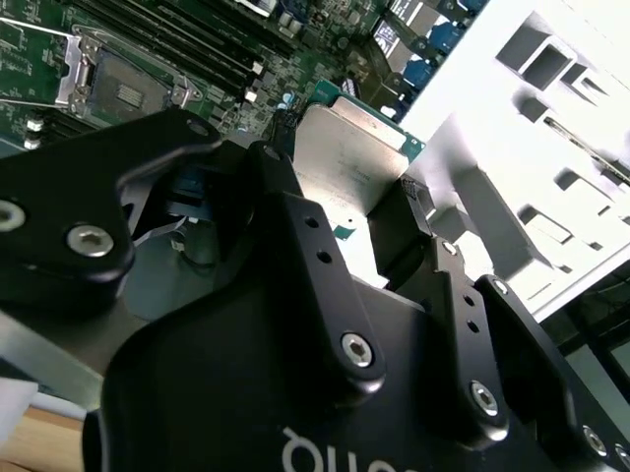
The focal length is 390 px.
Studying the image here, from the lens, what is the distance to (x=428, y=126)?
17.5cm

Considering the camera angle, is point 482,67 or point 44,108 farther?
point 44,108

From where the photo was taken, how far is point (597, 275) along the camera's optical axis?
0.451 m

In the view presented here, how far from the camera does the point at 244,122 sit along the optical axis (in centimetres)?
33.2

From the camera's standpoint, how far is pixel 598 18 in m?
0.293

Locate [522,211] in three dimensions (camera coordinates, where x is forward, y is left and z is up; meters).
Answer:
(0.392, -0.212, 0.023)

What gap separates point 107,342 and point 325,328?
1.41 inches

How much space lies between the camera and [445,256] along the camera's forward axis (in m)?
0.120

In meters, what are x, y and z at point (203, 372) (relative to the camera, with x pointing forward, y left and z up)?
(0.060, 0.017, -0.021)

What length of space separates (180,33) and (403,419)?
1.013ft

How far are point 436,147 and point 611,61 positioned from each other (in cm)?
14.9

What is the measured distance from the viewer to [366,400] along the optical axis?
0.068 metres

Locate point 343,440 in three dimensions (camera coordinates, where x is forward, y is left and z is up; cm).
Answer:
(6.1, -0.5, -3.3)

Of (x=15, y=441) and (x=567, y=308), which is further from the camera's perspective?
(x=567, y=308)

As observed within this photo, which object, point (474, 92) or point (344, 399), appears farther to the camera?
point (474, 92)

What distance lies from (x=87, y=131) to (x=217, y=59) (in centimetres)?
13.6

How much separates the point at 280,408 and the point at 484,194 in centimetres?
32.4

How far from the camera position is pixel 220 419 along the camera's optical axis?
0.056m

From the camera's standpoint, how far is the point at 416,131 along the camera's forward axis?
177mm

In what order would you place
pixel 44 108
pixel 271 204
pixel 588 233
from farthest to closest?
pixel 588 233, pixel 44 108, pixel 271 204

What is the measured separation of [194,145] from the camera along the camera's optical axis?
0.327ft

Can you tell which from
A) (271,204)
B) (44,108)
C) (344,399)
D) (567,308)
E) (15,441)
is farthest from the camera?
(567,308)

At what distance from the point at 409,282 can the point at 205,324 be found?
2.90 inches
